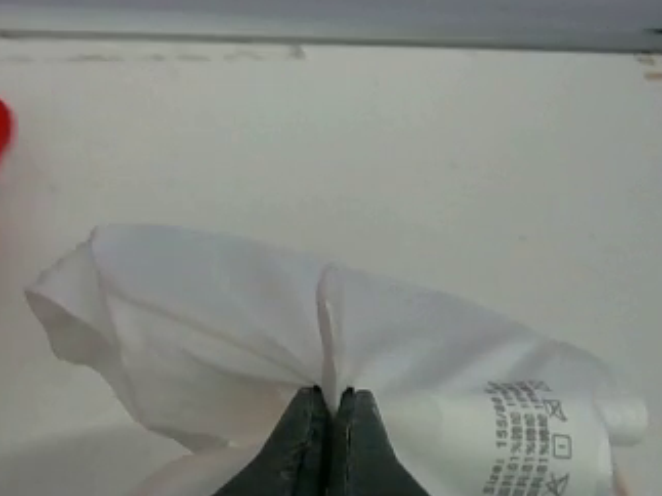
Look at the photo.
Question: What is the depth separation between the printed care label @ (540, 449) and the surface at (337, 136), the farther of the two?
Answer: 46.8 cm

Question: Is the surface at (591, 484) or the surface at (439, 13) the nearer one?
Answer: the surface at (591, 484)

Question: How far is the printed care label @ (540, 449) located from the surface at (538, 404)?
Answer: 0.9 cm

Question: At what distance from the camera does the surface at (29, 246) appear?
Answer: 51.3 cm

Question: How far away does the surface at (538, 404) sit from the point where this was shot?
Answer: 16.6 cm

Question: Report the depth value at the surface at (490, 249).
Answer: 64.4 cm

